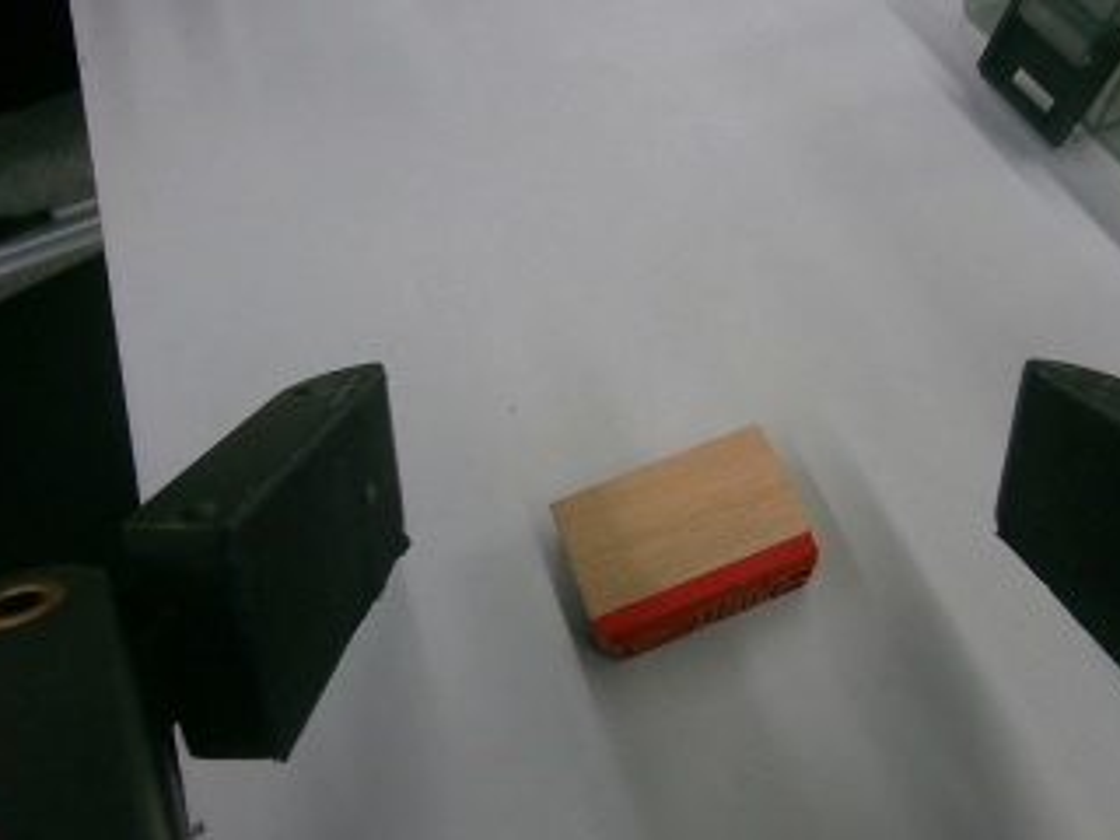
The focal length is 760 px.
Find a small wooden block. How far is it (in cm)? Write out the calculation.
Location: (687, 533)
Opposite edges: (579, 583), (795, 501)
Apparent size = √((795 - 579)² + (583 - 501)²) = 231 px
Real size ≈ 3.4 cm
Depth = focal length · real size / apparent size = 760 · 3.4 / 231 = 11.2 cm
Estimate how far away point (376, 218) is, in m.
0.168
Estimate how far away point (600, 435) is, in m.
0.140
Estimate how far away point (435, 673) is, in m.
0.122
